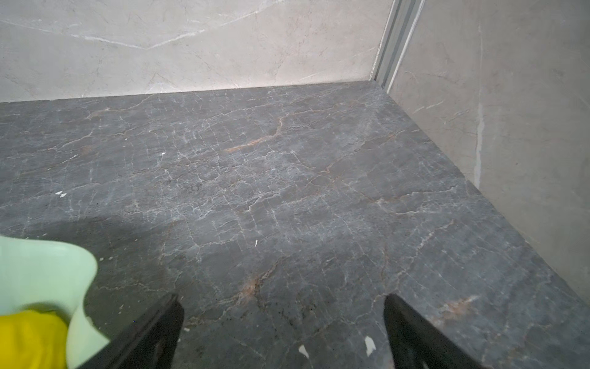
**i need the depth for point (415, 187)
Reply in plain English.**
Maybe 0.242 m.

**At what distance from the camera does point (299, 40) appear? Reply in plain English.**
It's roughly 0.356 m from the lens.

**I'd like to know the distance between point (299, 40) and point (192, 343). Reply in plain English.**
Around 0.406 m.

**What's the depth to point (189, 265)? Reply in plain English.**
It's 0.180 m away.

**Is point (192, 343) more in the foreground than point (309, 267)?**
Yes

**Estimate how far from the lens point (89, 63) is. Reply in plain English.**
Looks like 0.335 m.

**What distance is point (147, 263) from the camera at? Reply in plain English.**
It's roughly 0.180 m from the lens.

